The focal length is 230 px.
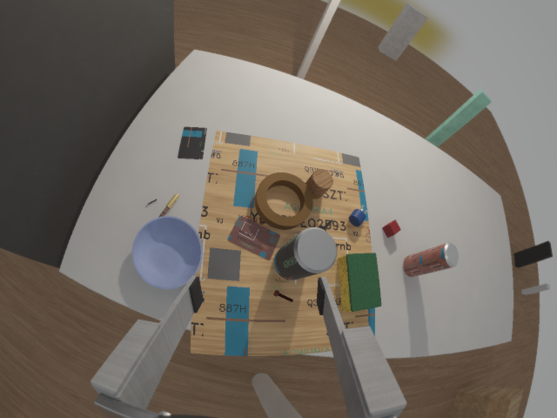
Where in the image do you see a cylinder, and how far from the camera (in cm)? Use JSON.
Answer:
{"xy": [319, 183], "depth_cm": 44.2}

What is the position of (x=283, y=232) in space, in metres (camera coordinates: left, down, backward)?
(-0.009, 0.044, -0.442)

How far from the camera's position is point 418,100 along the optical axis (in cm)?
216.6

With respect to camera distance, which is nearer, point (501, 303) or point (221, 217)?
point (221, 217)

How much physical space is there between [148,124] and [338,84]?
1.800 meters

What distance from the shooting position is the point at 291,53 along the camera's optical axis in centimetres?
181.0

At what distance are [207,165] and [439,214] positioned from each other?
0.648 meters

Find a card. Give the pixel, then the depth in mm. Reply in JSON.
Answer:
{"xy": [253, 238], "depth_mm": 422}

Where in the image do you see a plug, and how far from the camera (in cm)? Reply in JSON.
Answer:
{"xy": [170, 204], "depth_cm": 39.4}

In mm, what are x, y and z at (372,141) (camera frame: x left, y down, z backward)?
(-267, -192, -611)

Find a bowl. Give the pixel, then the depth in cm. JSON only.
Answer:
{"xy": [167, 252], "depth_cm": 36.8}

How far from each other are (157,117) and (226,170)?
8.65 inches

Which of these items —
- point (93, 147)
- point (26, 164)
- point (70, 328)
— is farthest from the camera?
point (70, 328)

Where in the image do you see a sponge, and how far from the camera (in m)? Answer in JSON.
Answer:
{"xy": [359, 281], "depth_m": 0.401}

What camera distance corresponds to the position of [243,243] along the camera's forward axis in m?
0.413

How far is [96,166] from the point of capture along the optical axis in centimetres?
45.6

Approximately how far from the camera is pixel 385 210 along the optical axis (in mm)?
530

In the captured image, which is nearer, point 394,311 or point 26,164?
point 26,164

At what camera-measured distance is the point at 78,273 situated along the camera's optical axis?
0.307m

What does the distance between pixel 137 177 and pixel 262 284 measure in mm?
320

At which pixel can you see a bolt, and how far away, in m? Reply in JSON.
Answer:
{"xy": [282, 296], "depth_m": 0.388}

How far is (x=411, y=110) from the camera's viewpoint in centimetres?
200.7

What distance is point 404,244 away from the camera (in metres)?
0.510
